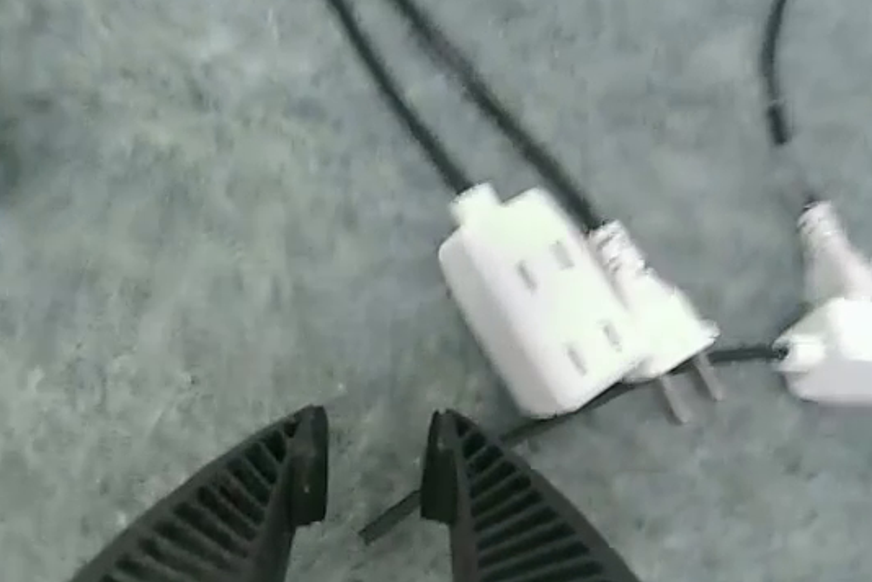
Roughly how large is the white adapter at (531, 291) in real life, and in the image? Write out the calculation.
Physical span ~ 5.9 cm
Edge pixels: (472, 189), (592, 396)
Span in the image = sqrt((592 - 472)**2 + (396 - 189)**2) = 239 px
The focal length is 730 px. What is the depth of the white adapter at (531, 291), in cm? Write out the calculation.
Distance = focal length * physical span / span in the image = 730 * 5.9 / 239 = 18.0 cm
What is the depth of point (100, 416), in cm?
15.6
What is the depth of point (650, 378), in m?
0.192
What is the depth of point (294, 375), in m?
0.173
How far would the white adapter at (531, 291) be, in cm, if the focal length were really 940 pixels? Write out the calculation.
Distance = focal length * physical span / span in the image = 940 * 5.9 / 239 = 23.2 cm
